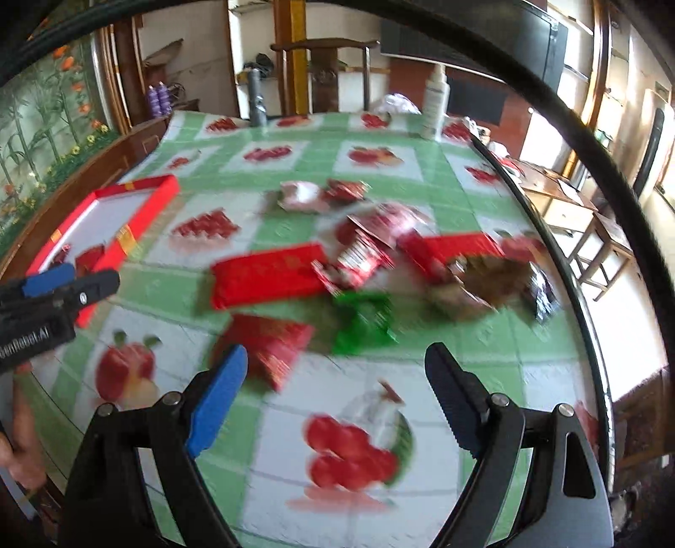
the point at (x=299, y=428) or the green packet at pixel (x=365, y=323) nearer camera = the point at (x=299, y=428)
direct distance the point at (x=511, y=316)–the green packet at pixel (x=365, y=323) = 5.5 inches
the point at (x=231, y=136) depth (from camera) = 19.6 inches
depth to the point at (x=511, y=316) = 7.6 inches
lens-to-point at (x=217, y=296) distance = 7.7 inches
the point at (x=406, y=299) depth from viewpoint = 8.2 inches
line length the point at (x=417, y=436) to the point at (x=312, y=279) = 5.4 inches
